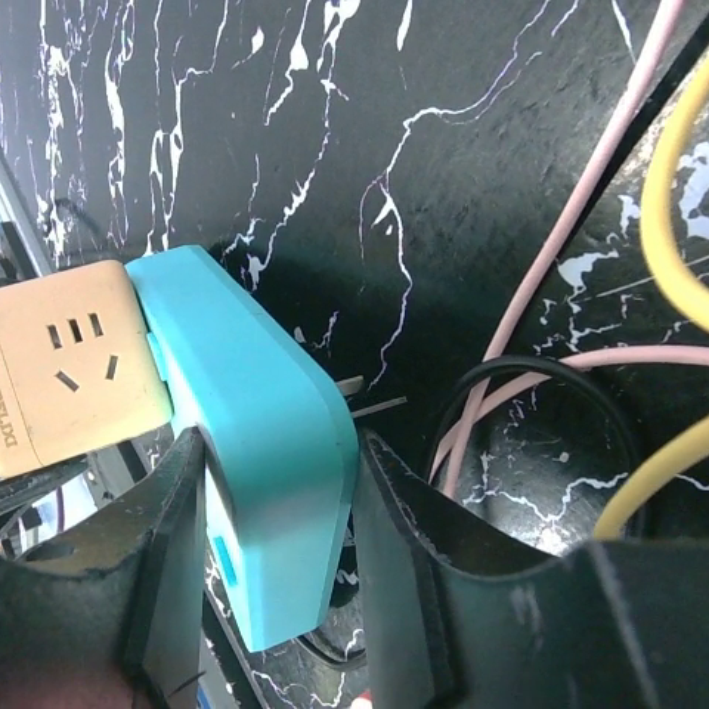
**Please work out how wide the teal power strip is. No need to be exact.**
0.03 m

**Give me the range from the camera to the teal power strip. No need to be exact.**
0.12 m

**How long is the teal power strip physically? No need to be exact.**
0.13 m

